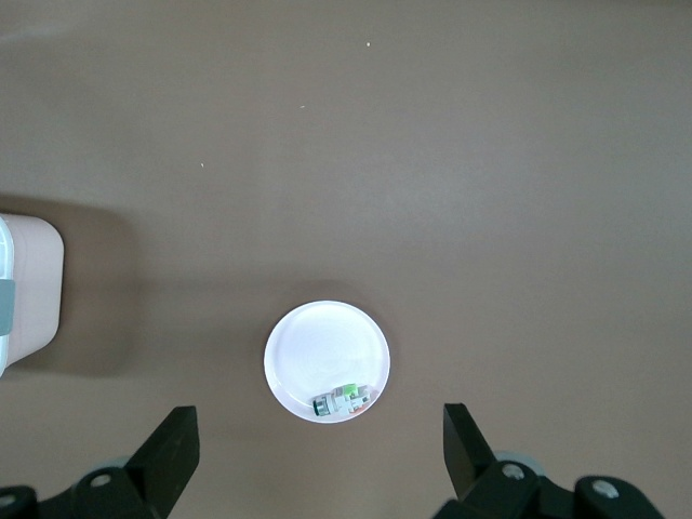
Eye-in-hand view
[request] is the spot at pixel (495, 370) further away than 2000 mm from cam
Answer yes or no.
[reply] No.
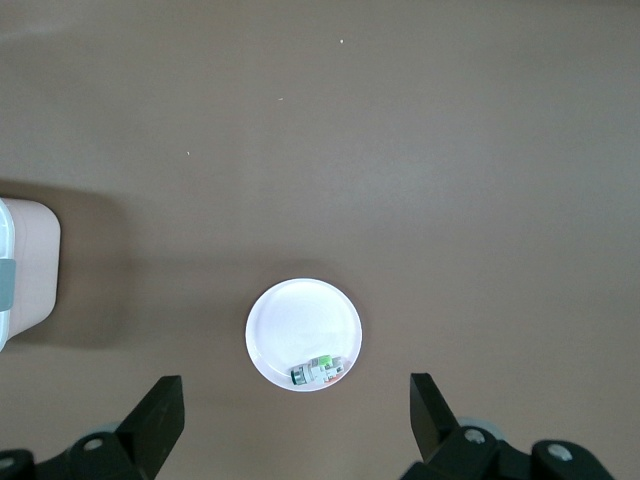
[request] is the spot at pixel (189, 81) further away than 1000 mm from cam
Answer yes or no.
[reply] No.
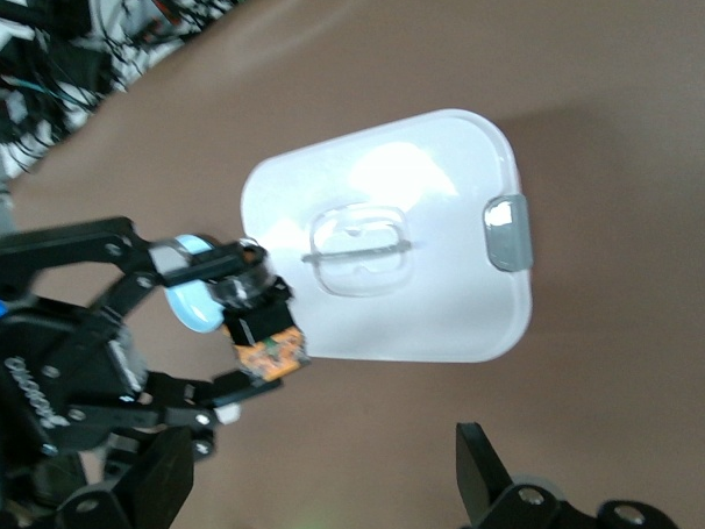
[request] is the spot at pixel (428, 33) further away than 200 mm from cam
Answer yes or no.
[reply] Yes.
